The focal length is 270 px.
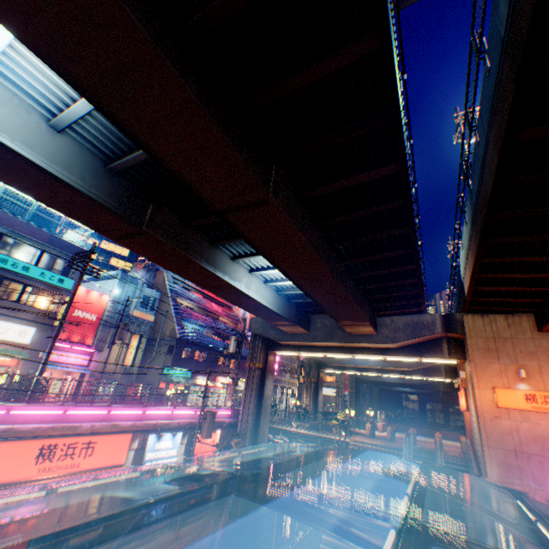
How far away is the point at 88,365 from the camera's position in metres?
26.7

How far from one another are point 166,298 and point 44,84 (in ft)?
102

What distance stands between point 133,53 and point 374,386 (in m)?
83.9

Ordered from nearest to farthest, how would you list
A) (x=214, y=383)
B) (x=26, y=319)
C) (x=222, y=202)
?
(x=222, y=202), (x=26, y=319), (x=214, y=383)

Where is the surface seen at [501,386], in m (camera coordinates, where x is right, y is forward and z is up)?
(13.13, 15.88, -6.48)

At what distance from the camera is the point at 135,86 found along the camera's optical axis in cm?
518

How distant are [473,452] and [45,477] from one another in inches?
1020

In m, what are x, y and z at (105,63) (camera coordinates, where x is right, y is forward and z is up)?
(-2.98, 4.85, 3.73)

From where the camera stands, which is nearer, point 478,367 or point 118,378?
point 478,367

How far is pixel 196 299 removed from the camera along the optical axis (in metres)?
41.5

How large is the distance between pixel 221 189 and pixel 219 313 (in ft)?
129

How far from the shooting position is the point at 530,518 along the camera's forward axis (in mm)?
8031

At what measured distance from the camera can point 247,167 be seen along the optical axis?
679 cm

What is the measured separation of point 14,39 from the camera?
6.09 metres

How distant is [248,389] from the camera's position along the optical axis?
24.5m

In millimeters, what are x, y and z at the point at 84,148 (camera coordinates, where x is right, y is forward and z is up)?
(-5992, 8656, 3963)

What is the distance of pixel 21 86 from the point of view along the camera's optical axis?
7.07 meters

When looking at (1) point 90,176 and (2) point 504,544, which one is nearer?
(1) point 90,176

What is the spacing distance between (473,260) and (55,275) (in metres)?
29.3

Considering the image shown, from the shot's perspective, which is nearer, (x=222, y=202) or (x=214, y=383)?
(x=222, y=202)

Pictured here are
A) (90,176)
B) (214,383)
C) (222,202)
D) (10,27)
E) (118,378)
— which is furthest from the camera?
(214,383)

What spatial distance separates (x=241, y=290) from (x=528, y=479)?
58.0 feet

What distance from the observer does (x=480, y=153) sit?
9.02 m
